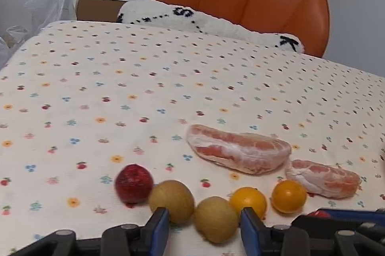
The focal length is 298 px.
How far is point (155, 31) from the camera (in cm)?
41.2
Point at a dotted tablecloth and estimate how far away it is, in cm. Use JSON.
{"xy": [90, 101], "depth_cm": 25.0}
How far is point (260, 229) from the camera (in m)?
0.117
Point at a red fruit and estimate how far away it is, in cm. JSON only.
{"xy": [134, 184], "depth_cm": 17.3}
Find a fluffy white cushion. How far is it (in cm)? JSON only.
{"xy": [210, 26], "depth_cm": 68.2}
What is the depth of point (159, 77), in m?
0.310
